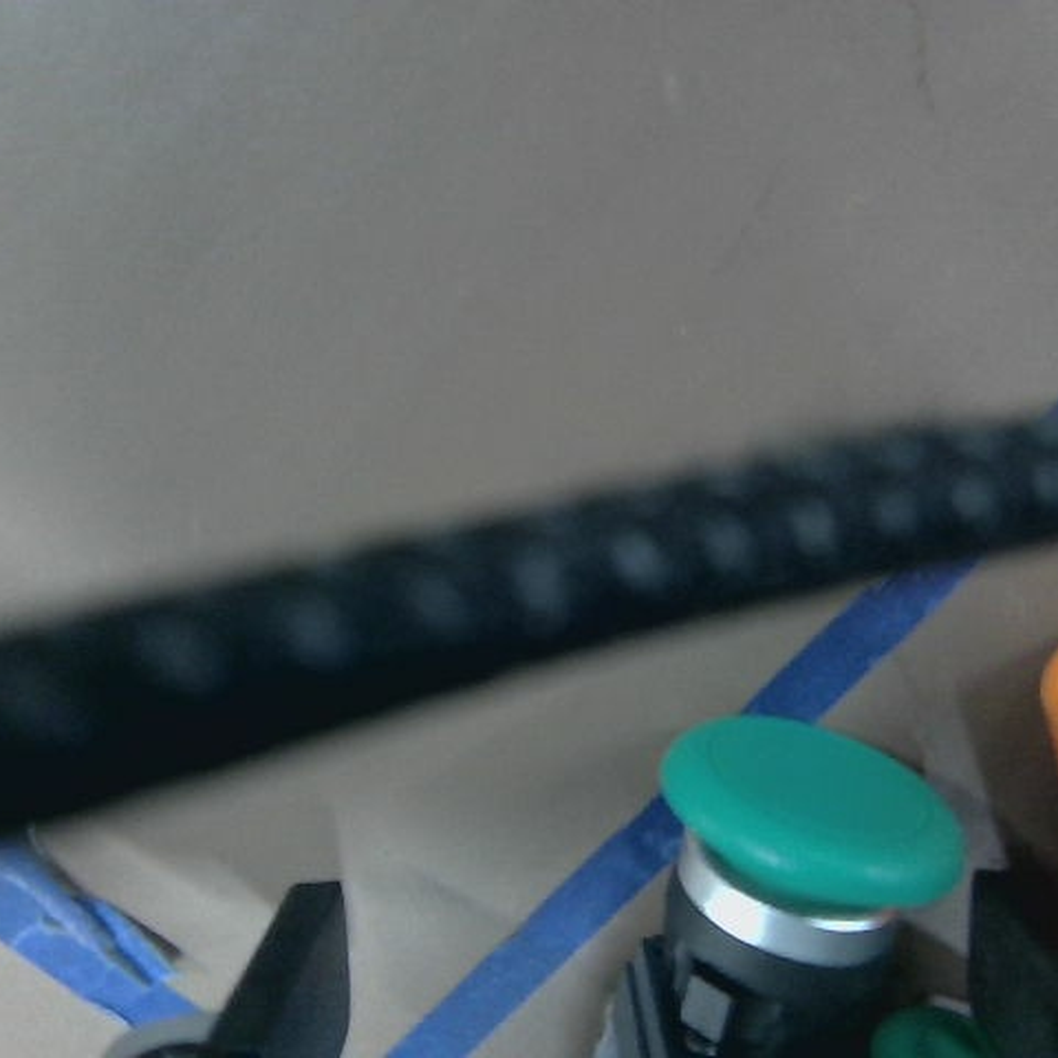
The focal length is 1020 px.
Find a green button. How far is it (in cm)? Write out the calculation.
Location: (816, 821)
Edge pixels: (668, 800), (957, 827)
Span in pixels = sqrt((957 - 668)**2 + (827 - 800)**2) = 290 px
True span ~ 3.6 cm
Distance from the camera = focal length * true span / span in pixels = 1020 * 3.6 / 290 = 12.7 cm
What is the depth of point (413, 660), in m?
0.144
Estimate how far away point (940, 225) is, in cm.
13.4
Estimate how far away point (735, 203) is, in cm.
13.1
